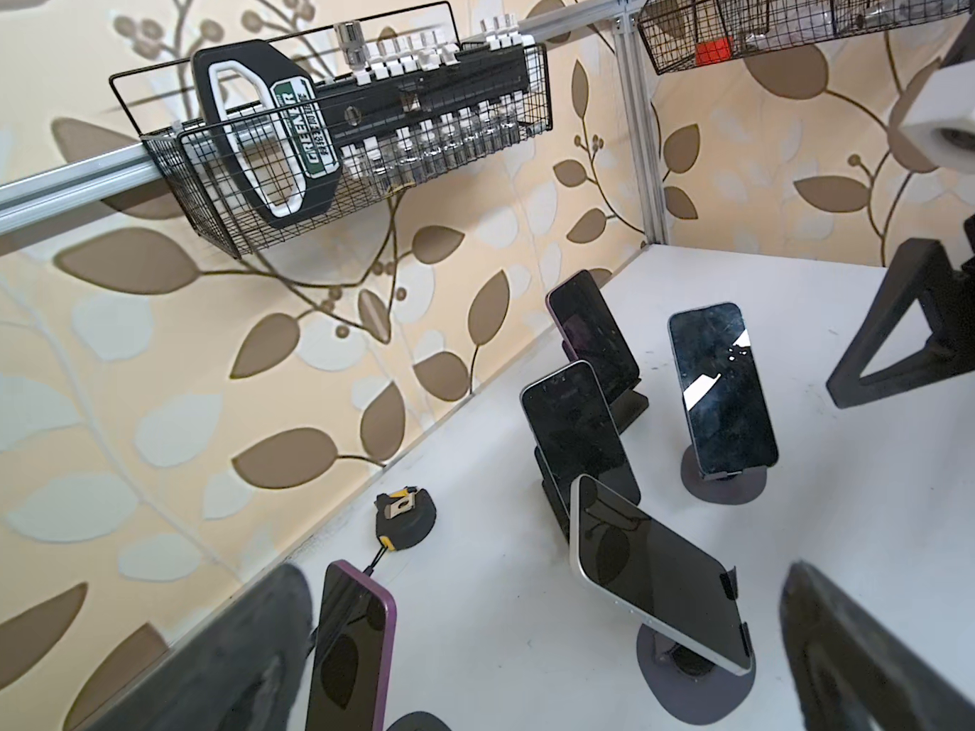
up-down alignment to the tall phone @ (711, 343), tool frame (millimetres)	down: 137
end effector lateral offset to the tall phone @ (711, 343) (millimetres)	right: 163
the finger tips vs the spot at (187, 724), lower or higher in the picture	higher
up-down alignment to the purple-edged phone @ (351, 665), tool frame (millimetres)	down: 225
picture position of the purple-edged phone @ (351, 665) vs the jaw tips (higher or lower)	lower
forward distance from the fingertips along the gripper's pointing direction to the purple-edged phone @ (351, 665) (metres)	0.114
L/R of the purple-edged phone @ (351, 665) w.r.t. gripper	left
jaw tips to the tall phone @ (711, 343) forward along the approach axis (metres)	0.336
